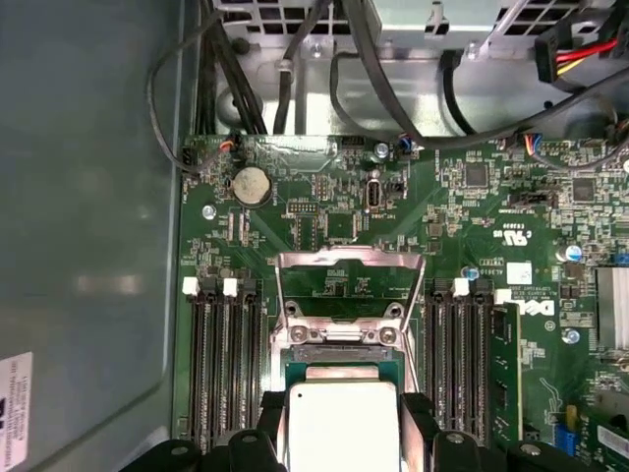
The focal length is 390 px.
The range from the camera to the green board located at (324,187) is two hundred fifteen millimetres.
The distance separating the green board located at (324,187) and point (172,323) is roughly one hundred ten millimetres.
Between point (116,179) and point (467,429), the nearer to the camera turns out to be point (116,179).
